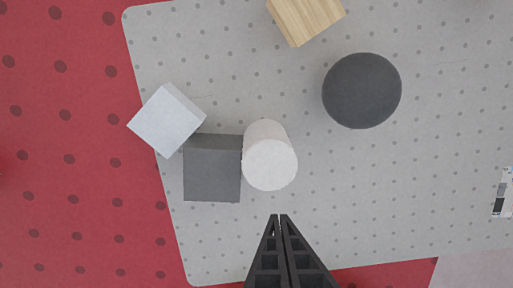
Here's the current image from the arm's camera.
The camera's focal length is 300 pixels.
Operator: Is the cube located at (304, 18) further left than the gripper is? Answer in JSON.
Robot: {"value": false}
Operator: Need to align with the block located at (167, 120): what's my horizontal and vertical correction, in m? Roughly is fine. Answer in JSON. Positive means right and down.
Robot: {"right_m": -0.08, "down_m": -0.03}
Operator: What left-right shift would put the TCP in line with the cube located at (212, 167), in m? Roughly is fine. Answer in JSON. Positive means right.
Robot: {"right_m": -0.04}
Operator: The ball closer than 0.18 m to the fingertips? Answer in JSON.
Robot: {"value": true}
